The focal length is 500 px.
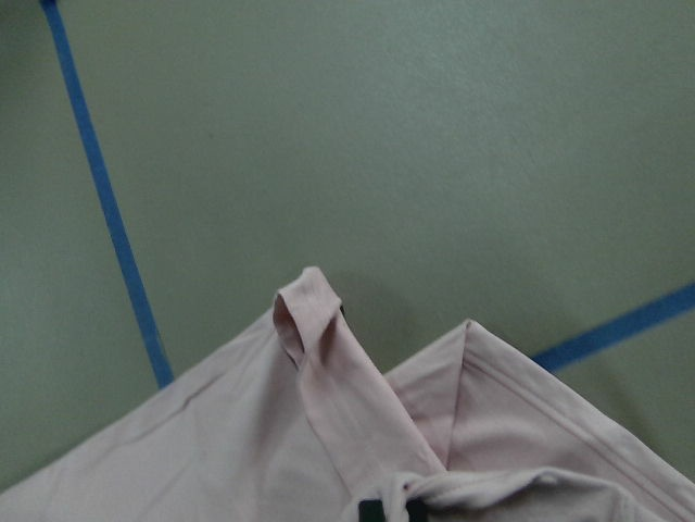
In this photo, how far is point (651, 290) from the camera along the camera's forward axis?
218mm

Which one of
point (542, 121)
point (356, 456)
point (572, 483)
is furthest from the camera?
point (542, 121)

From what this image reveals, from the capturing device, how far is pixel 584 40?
25.0cm

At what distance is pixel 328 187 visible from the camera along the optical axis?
0.874ft

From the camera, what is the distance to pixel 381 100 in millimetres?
271

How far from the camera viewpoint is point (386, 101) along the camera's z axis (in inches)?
10.63

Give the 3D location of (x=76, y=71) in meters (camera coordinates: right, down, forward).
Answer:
(-0.178, -0.123, 0.328)

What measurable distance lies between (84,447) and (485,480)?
0.207 metres

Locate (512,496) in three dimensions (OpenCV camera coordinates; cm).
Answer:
(6.4, 9.3, 19.6)

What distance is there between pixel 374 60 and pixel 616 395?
0.205m

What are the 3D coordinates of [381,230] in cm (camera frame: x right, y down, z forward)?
(1.7, -1.5, 25.2)

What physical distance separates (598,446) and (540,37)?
0.197m

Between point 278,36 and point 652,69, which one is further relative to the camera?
point 278,36

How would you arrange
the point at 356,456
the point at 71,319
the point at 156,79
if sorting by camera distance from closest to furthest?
1. the point at 356,456
2. the point at 71,319
3. the point at 156,79

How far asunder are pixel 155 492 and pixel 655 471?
0.229 m

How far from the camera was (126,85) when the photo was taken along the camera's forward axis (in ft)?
1.035

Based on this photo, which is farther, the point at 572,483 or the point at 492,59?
the point at 492,59

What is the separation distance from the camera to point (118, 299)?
0.931ft

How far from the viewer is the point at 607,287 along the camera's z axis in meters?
0.222

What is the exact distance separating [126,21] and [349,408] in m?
0.284

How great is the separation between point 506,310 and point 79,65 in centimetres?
30.7

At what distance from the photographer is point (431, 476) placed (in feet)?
0.660

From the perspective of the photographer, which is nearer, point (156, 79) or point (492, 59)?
point (492, 59)
